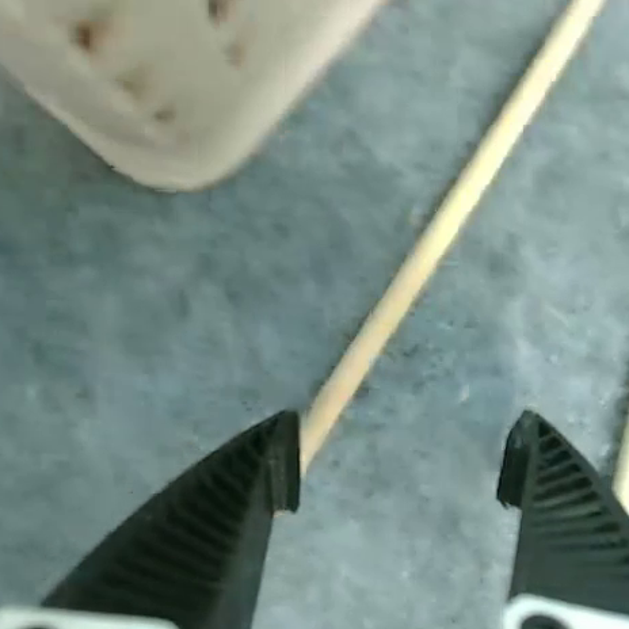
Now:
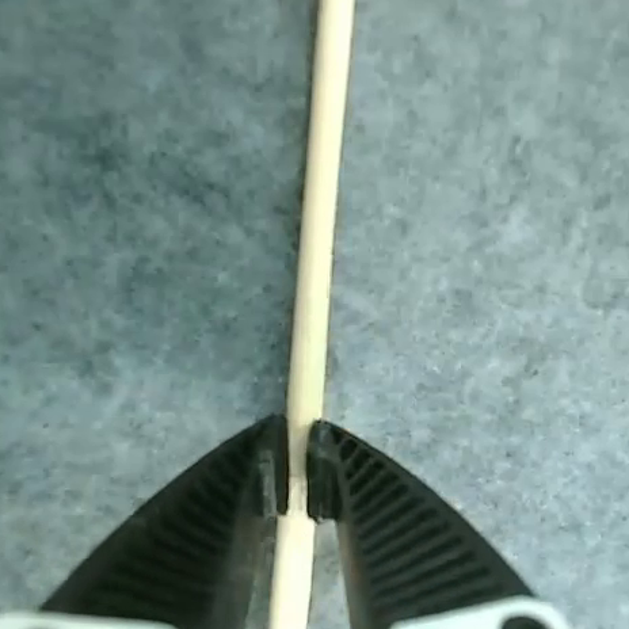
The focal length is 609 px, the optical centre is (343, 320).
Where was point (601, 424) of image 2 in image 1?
out of view
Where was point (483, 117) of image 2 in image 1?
out of view
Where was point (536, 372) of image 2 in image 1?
out of view
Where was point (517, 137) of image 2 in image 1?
out of view
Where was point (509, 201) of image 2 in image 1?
out of view
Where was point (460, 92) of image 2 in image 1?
out of view
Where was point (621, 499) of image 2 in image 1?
out of view
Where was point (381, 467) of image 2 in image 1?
on the gripper
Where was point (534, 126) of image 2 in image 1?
out of view
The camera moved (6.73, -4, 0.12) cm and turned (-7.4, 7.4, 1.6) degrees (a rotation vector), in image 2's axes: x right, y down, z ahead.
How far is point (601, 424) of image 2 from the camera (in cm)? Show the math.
Same point in image 1: out of view, so can't triangulate
Depth ≈ 14.9 cm
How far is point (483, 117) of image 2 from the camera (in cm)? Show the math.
Same point in image 1: out of view, so can't triangulate
Depth ≈ 13.4 cm
